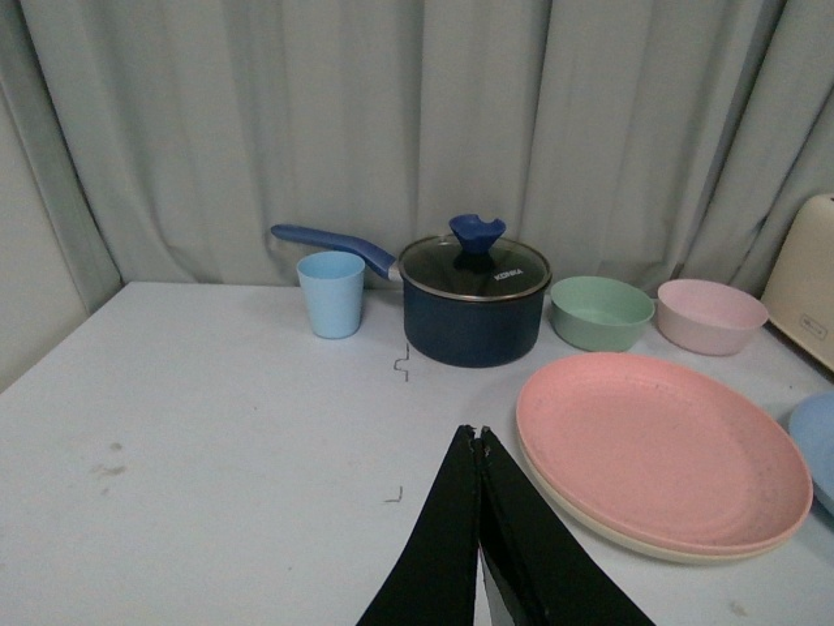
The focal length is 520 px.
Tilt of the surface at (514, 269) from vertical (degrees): 87
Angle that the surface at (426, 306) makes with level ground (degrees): 83
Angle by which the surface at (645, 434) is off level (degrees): 1
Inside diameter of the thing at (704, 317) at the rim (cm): 12
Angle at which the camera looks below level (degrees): 30
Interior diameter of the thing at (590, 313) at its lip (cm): 11
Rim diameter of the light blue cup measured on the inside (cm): 7
